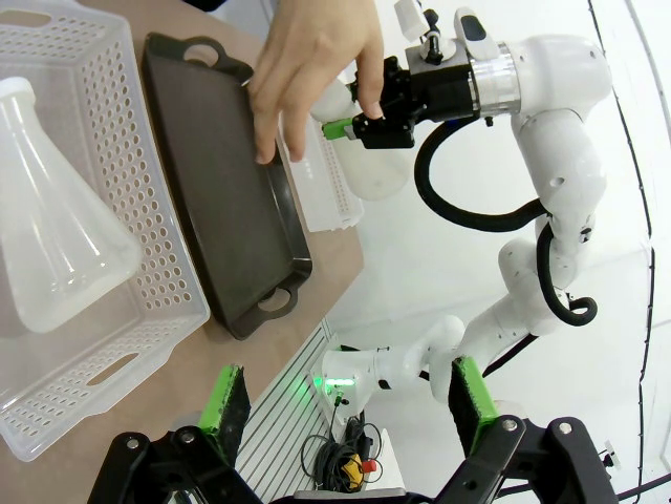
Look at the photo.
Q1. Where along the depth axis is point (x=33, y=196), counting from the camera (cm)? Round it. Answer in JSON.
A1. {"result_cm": 18}

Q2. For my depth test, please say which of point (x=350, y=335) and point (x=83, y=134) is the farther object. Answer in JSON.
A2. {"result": "point (x=350, y=335)"}

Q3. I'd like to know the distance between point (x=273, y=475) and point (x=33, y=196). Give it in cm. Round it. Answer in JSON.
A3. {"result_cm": 72}

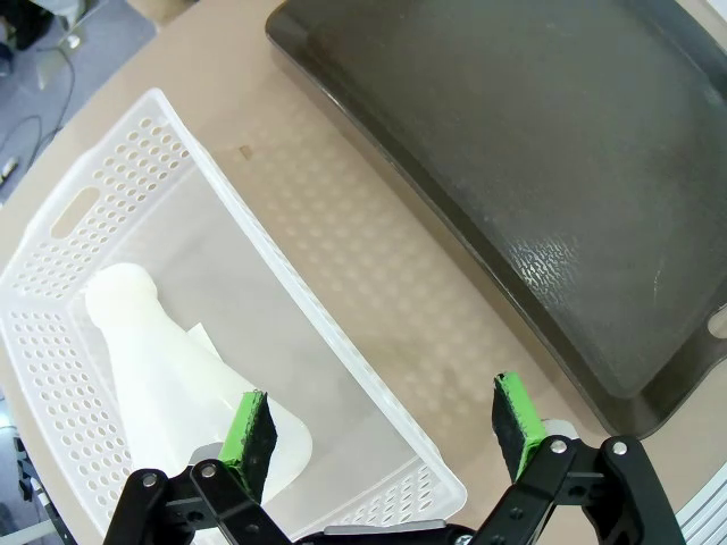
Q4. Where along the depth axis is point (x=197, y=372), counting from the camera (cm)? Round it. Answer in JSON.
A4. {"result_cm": 21}

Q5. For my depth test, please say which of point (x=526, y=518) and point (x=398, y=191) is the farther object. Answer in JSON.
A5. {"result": "point (x=398, y=191)"}

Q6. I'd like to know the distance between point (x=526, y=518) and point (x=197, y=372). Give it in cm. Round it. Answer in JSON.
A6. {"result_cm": 19}

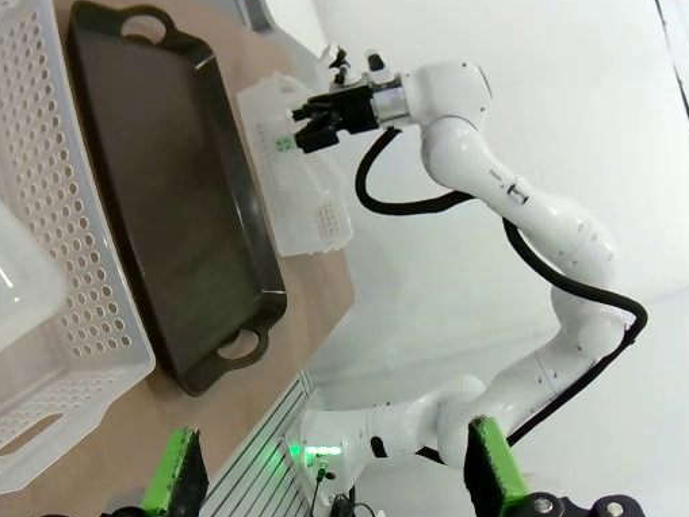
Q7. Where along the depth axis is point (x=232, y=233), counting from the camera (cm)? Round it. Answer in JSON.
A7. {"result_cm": 61}

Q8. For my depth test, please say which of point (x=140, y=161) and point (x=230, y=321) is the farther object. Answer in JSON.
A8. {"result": "point (x=230, y=321)"}

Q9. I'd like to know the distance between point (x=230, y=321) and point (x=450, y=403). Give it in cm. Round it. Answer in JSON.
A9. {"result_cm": 58}

